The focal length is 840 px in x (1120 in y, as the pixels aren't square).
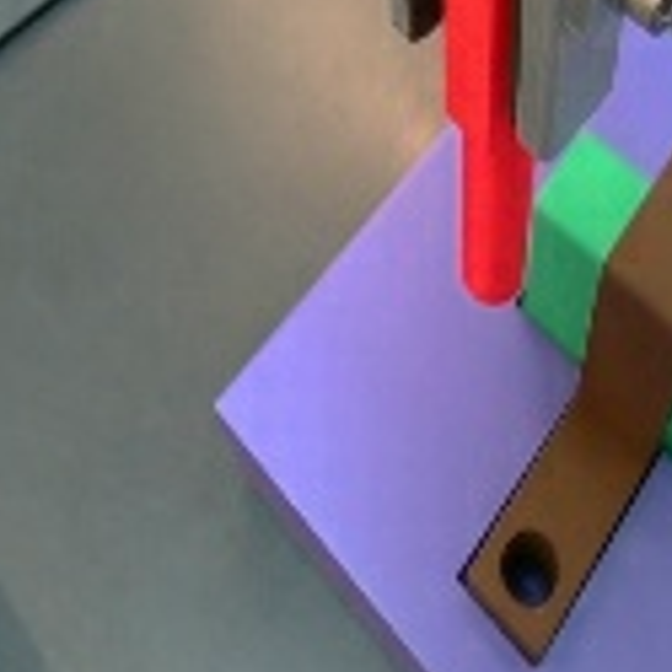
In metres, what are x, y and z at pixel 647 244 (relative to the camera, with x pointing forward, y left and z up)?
(0.231, -0.090, 0.019)

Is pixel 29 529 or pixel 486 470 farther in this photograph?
pixel 29 529

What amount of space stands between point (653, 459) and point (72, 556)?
9.13 inches

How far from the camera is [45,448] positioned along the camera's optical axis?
38.3 cm

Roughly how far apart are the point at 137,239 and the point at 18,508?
0.10 meters

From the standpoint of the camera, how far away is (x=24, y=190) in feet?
1.43

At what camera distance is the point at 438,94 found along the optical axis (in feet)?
1.41

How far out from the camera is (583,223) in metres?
0.27

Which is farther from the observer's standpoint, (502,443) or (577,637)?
(502,443)

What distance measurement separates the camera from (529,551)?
28.9 cm

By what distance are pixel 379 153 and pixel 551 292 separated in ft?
0.48

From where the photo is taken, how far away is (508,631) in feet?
0.89

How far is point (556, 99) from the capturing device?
0.13 m

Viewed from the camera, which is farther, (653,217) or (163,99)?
(163,99)

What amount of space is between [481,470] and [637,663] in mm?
70

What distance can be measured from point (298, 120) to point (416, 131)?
0.201 feet

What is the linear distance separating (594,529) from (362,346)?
0.325 feet

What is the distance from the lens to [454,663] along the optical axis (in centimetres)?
27.6

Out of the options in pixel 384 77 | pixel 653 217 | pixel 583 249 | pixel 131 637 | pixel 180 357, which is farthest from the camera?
pixel 384 77

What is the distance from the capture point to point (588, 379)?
0.905 feet

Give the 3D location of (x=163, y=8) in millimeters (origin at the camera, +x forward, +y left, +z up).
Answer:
(470, 94, 137)

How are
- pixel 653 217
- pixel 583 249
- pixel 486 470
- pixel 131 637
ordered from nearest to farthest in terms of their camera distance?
pixel 653 217 < pixel 583 249 < pixel 486 470 < pixel 131 637

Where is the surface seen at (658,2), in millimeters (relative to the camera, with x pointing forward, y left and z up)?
(110, -45, 35)
